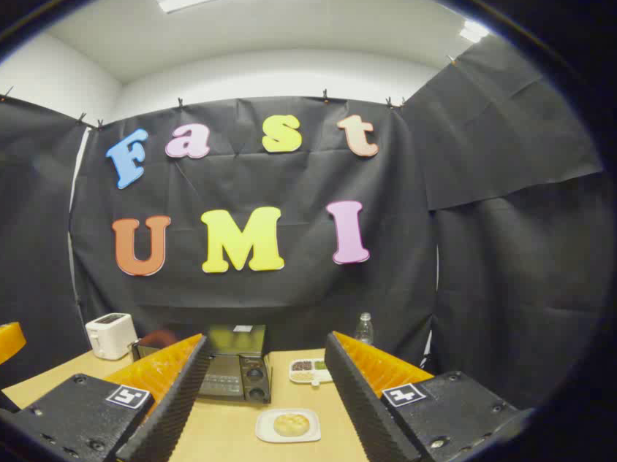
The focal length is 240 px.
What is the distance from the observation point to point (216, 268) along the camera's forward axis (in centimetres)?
91.3

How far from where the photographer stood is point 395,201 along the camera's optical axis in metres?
1.084

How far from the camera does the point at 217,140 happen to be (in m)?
0.997

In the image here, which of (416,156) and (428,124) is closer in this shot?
(428,124)

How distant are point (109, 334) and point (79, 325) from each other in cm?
49.8

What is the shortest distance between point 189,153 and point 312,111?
68.7 centimetres

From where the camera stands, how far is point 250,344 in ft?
1.624

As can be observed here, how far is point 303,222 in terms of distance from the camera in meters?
1.009

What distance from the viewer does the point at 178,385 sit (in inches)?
2.73

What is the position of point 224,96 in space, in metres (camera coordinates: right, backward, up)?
(-0.439, -1.100, 0.921)

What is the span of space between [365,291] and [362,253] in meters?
0.192

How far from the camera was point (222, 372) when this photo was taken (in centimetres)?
42.3

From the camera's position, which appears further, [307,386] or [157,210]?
[157,210]

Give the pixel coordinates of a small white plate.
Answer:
[268,433]

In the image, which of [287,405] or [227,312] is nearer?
[287,405]

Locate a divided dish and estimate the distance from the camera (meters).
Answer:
(310,371), 0.622 meters

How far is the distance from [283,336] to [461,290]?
0.829m

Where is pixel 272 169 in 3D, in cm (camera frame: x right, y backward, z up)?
(-15.5, -102.2, 31.9)

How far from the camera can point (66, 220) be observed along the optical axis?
66.0 centimetres
